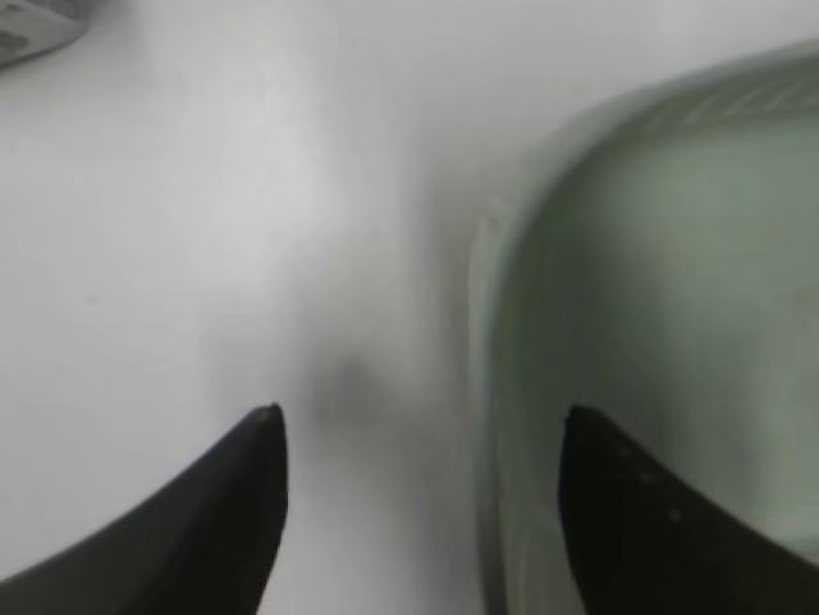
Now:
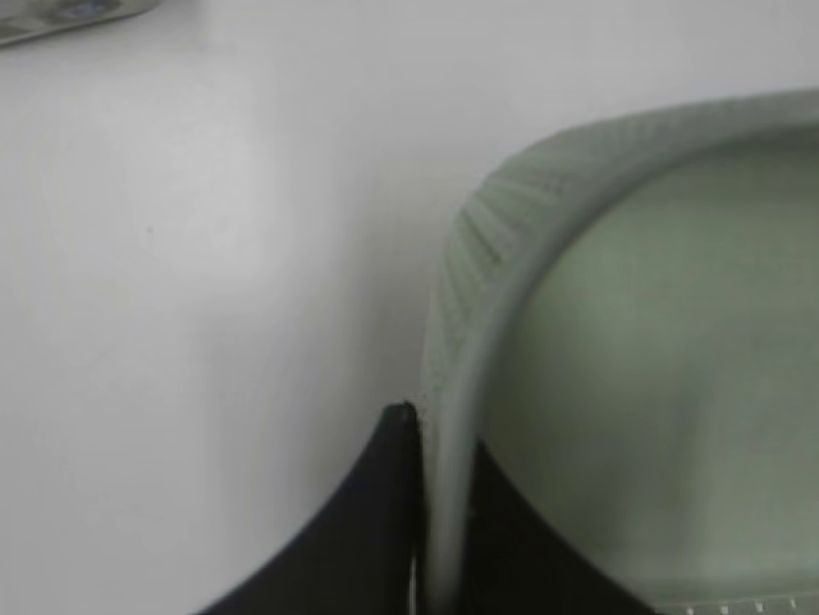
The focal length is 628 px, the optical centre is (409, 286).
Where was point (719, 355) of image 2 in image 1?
out of view
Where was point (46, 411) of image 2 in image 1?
[14, 515]
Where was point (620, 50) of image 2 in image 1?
[715, 44]
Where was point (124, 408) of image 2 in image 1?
[98, 511]
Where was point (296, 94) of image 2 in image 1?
[274, 132]
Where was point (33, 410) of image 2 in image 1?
out of view
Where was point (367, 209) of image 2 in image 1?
[373, 273]
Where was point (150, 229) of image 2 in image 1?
[108, 309]
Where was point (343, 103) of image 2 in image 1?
[335, 140]
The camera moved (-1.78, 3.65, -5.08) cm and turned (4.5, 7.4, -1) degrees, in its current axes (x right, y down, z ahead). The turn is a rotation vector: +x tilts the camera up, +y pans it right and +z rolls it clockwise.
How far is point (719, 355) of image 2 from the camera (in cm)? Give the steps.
Same point in image 1: out of view, so can't triangulate
Depth by eye ≈ 18.2 cm
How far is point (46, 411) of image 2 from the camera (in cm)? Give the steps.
Same point in image 1: (14, 515)
Lens distortion: small
Corrected for the turn = (14, 515) rotated by (-4.5, -7.4, 1) degrees = (-132, 591)
Parallax in y = 591 − 411 = 180 px
Pixels from centre = 591 − 286 = 305 px
Depth = (focal length × move down − pixels from centre × move ahead) ÷ parallax = (628 × 3.65 − 305 × (-5.08)) ÷ 180 = (2292.2 − (-1549.4)) ÷ 180 = 3841.6 ÷ 180 = 21.3 cm
